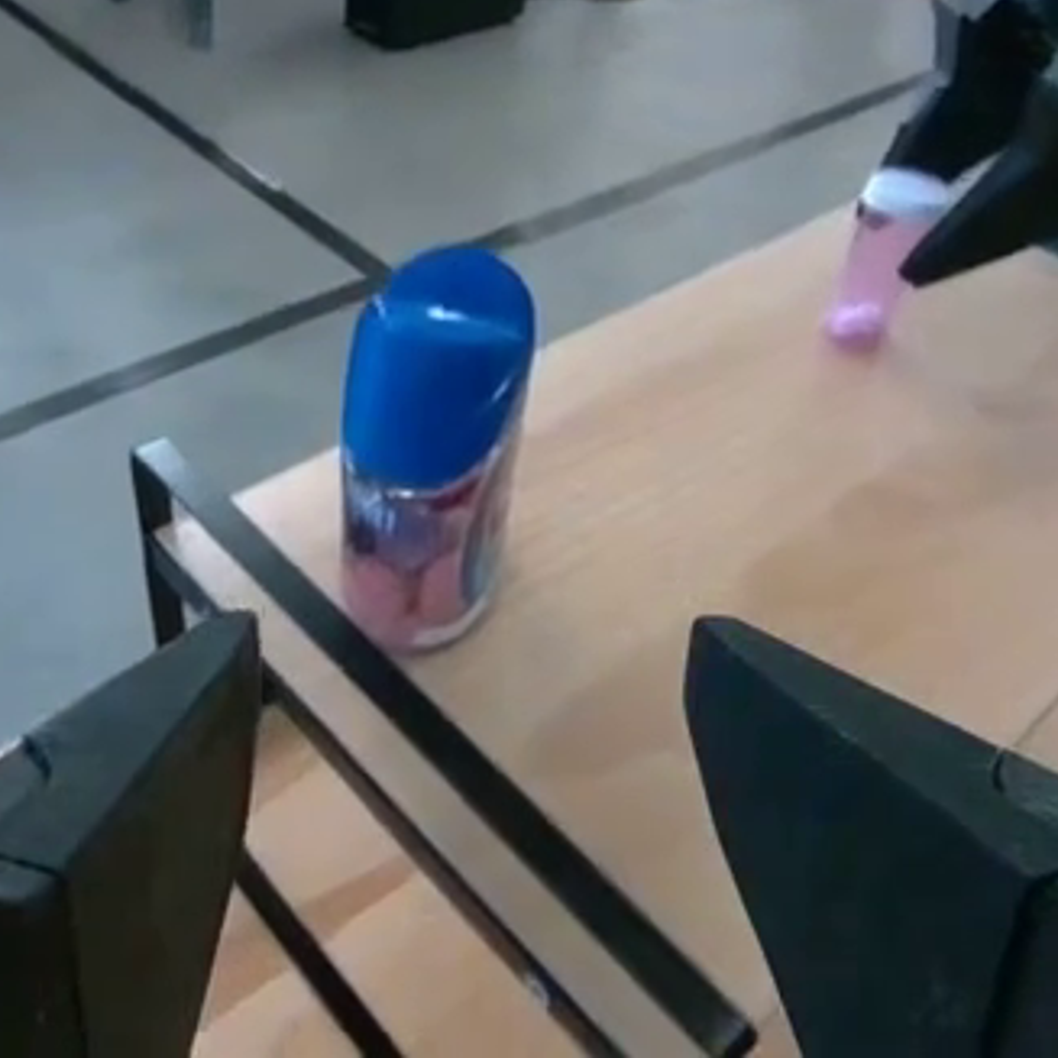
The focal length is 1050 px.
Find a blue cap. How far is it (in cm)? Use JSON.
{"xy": [444, 328], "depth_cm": 22.8}
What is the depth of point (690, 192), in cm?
267.0
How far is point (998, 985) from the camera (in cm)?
6.3
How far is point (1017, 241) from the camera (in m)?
0.341
